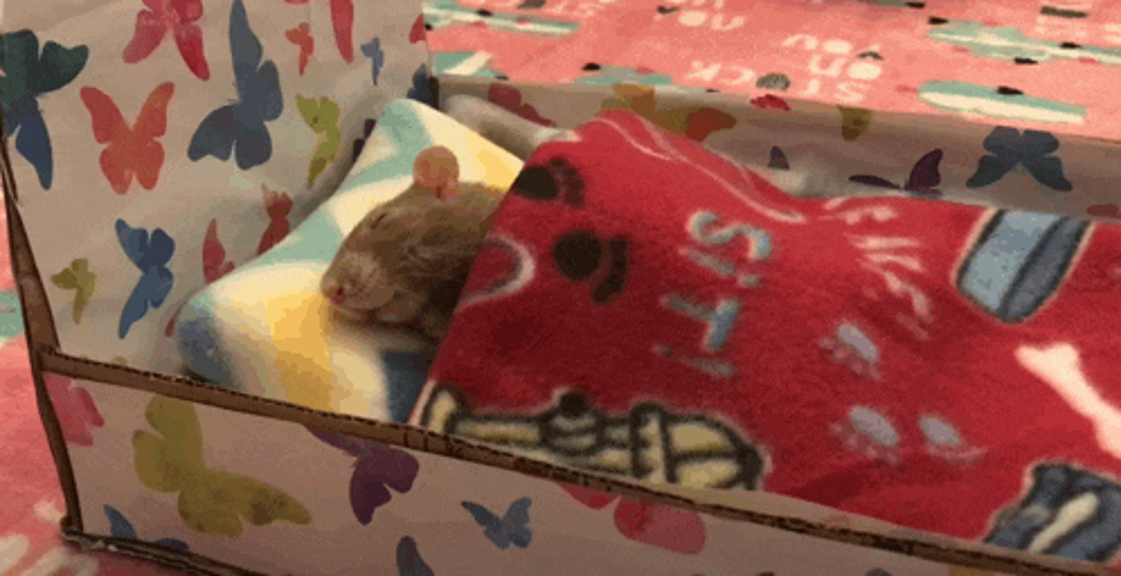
### Looking at this photo, what's the depth of the yellow and blue pillow at <289, 302>?
Maybe 42.8 centimetres.

